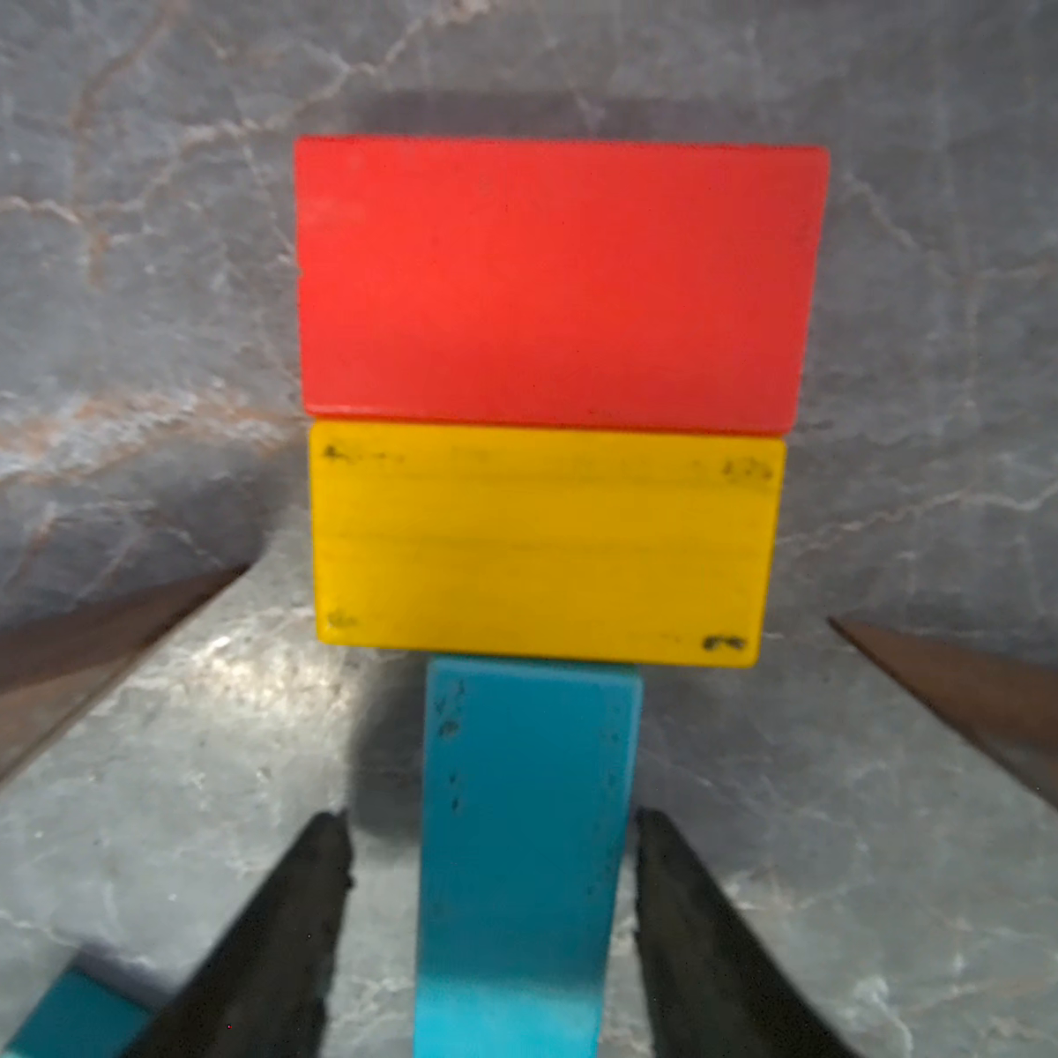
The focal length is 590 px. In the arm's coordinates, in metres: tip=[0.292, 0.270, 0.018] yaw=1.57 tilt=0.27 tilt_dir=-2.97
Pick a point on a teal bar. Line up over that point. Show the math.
Teal bar: at (525, 825)
Where the gripper would land: (482, 857)
Error right in the image ~ 0.007 m
Error up in the image ~ 0.012 m
Image right, in the arm's axes = (cos(yaw), sin(yaw)) = (cos(1.57), sin(1.57)) = (0.001, 1.000)
Image up, in the arm's axes = (-sin(yaw), cos(yaw)) = (-1.000, 0.001)
Move = error right * image right + error up * image up = 0.007 * (0.001, 1.000) + 0.012 * (-1.000, 0.001) = (-0.012, 0.007) m
New position = tip + move = (0.292, 0.270) + (-0.012, 0.007) = (0.280, 0.277) m
Distance to move = sqrt((-0.012)**2 + 0.007**2) = 0.014 m
Already lined up (within 0.02 m)? 0.014 < 0.02, so yes
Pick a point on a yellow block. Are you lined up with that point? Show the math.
Yellow block: at (543, 540)
Where the gripper would land: (482, 857)
Error right in the image ~ 0.008 m
Error up in the image ~ 0.051 m
Image right, in the arm's axes = (cos(yaw), sin(yaw)) = (cos(1.57), sin(1.57)) = (0.001, 1.000)
Image up, in the arm's axes = (-sin(yaw), cos(yaw)) = (-1.000, 0.001)
Move = error right * image right + error up * image up = 0.008 * (0.001, 1.000) + 0.051 * (-1.000, 0.001) = (-0.051, 0.008) m
New position = tip + move = (0.292, 0.270) + (-0.051, 0.008) = (0.241, 0.278) m
Distance to move = sqrt((-0.051)**2 + 0.008**2) = 0.052 m
Lined up (within 0.02 m)? 0.052 >= 0.02, so no
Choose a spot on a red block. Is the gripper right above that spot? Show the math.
Red block: at (556, 285)
Where the gripper would land: (482, 857)
Error right in the image ~ 0.009 m
Error up in the image ~ 0.080 m
Image right, in the arm's axes = (cos(yaw), sin(yaw)) = (cos(1.57), sin(1.57)) = (0.001, 1.000)
Image up, in the arm's axes = (-sin(yaw), cos(yaw)) = (-1.000, 0.001)
Move = error right * image right + error up * image up = 0.009 * (0.001, 1.000) + 0.080 * (-1.000, 0.001) = (-0.080, 0.009) m
New position = tip + move = (0.292, 0.270) + (-0.080, 0.009) = (0.212, 0.279) m
Distance to move = sqrt((-0.080)**2 + 0.009**2) = 0.081 m
Lined up (within 0.02 m)? 0.081 >= 0.02, so no
